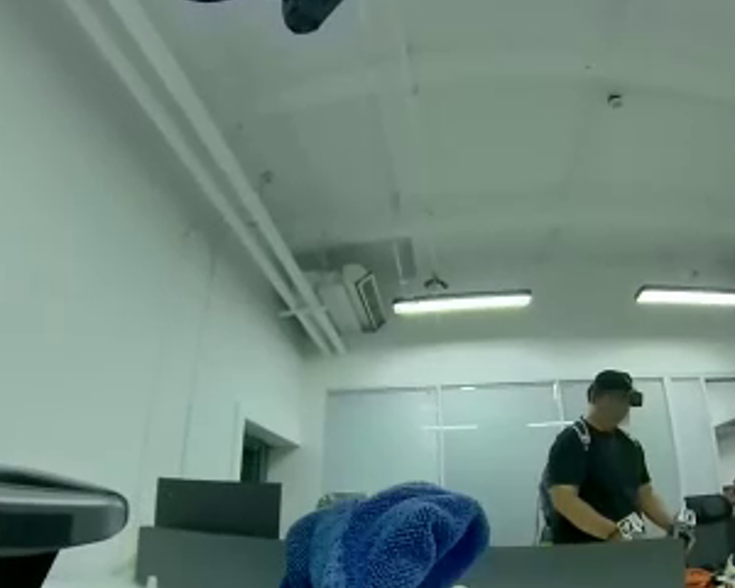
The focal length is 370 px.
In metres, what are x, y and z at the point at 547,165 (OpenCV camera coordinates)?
(1.290, -0.994, 2.697)

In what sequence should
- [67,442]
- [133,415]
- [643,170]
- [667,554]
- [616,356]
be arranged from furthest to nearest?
[616,356] → [643,170] → [133,415] → [67,442] → [667,554]

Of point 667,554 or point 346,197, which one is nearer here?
point 667,554

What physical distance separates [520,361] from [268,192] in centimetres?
260.2

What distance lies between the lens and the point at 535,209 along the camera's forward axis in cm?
298.6

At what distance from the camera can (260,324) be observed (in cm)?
294.3

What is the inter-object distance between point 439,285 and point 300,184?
1.284 meters

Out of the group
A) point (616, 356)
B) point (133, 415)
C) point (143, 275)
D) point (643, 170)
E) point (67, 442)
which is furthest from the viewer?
point (616, 356)

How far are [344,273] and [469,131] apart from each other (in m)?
1.442

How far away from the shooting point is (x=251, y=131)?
244.6 cm

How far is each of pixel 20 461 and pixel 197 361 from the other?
1.194 m

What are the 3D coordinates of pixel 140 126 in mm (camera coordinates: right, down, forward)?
(-1200, -994, 1913)

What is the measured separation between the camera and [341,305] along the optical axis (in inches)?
134.59

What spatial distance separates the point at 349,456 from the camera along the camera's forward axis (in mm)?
3162

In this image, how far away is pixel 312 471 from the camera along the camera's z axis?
3141 mm

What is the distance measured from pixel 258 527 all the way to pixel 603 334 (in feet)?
11.474

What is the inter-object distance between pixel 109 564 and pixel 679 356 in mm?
4659

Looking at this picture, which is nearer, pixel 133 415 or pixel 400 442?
pixel 133 415

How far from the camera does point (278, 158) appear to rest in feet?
8.690

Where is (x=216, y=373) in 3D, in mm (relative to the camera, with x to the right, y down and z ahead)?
(-964, 469, 2235)

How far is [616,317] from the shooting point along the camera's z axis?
336.8cm

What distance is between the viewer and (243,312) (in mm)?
2711
